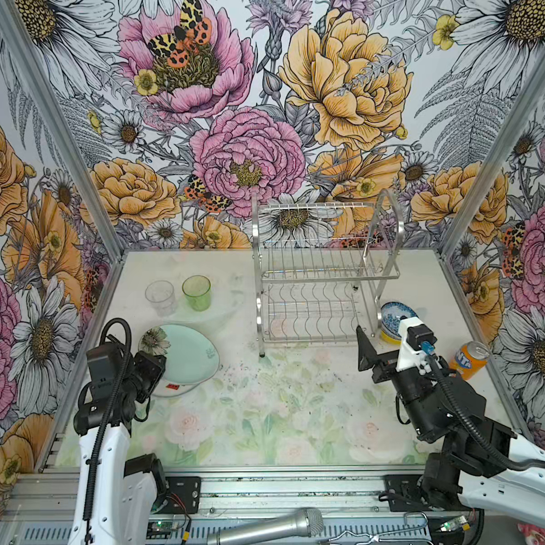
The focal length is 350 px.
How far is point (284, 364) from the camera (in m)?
0.96
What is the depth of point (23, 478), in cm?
80.0
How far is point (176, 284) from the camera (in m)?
1.03
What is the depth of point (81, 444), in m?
0.52
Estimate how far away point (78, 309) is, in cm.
103.0
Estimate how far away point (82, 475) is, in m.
0.48
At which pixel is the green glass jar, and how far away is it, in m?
(194, 289), 1.036 m
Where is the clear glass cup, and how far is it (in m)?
(163, 299), 1.001 m
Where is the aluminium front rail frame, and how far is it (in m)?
(30, 498), 0.780 m
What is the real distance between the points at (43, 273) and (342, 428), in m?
0.84
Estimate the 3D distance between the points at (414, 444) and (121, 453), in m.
0.66
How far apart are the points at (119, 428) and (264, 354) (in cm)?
49.3
